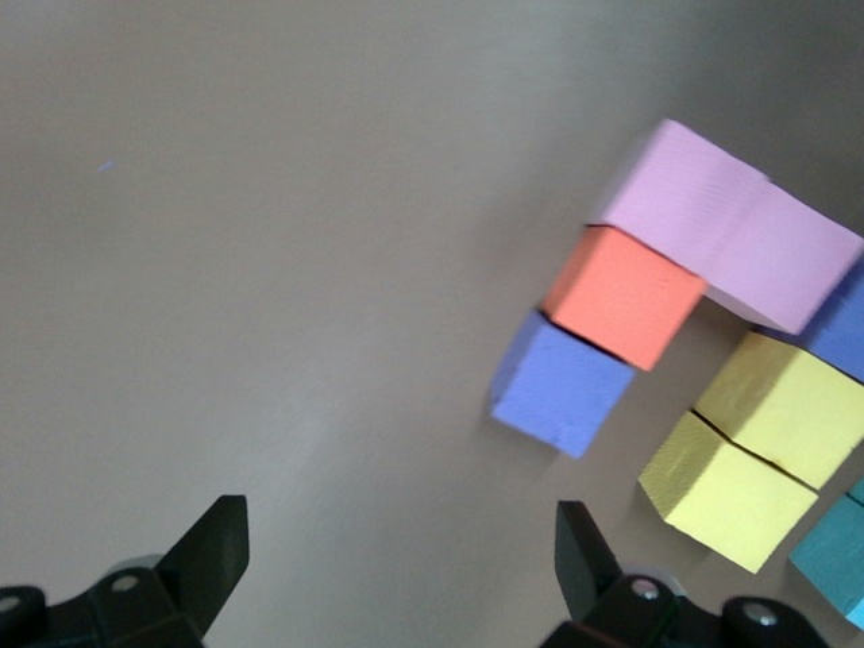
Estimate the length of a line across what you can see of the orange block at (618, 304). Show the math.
Physical size ≈ 5.9 cm
Edges: (595, 344), (651, 250)
Apparent size = sqrt((651 - 595)^2 + (344 - 250)^2) = 109 px
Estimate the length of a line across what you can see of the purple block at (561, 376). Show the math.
Physical size ≈ 6.1 cm
Edges: (528, 434), (582, 342)
Apparent size = sqrt((582 - 528)^2 + (434 - 342)^2) = 107 px
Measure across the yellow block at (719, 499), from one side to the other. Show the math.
Physical size ≈ 5.9 cm
Edges: (695, 538), (748, 456)
Apparent size = sqrt((748 - 695)^2 + (538 - 456)^2) = 98 px
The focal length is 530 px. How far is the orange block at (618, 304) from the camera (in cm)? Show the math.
Depth = focal length * physical size / apparent size = 530 * 5.9 / 109 = 28.7 cm
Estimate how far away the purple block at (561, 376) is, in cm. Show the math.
Depth = focal length * physical size / apparent size = 530 * 6.1 / 107 = 30.2 cm
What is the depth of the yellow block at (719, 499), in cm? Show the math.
Depth = focal length * physical size / apparent size = 530 * 5.9 / 98 = 31.9 cm
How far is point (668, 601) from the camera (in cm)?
10.1
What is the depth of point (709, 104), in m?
0.320
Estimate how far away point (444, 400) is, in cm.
36.8
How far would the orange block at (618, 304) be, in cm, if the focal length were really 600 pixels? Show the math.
Depth = focal length * physical size / apparent size = 600 * 5.9 / 109 = 32.5 cm
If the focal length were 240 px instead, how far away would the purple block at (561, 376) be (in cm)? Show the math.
Depth = focal length * physical size / apparent size = 240 * 6.1 / 107 = 13.7 cm
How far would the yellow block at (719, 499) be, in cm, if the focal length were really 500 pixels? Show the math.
Depth = focal length * physical size / apparent size = 500 * 5.9 / 98 = 30.1 cm
